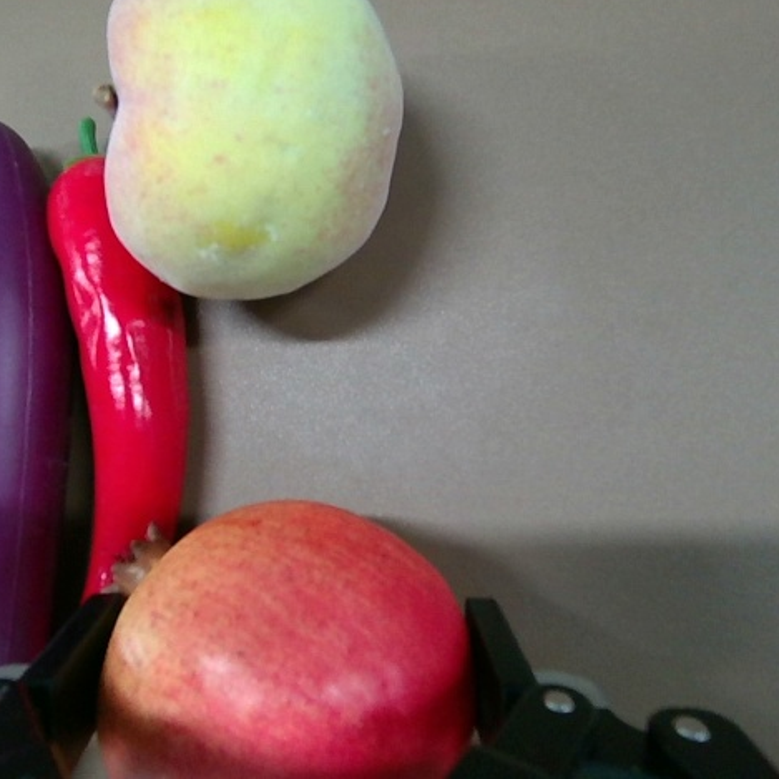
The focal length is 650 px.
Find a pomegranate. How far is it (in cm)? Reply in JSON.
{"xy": [291, 645], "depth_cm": 11.2}
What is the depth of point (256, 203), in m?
0.128
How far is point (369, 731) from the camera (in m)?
0.108
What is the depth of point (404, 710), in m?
0.112
